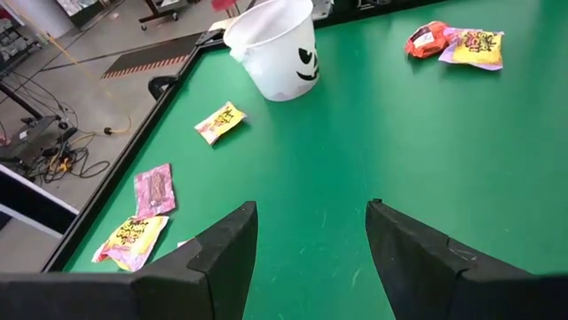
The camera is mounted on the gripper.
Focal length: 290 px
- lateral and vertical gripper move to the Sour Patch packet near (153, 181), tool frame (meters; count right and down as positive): -0.224, 0.129
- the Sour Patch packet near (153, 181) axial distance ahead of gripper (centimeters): 32.2
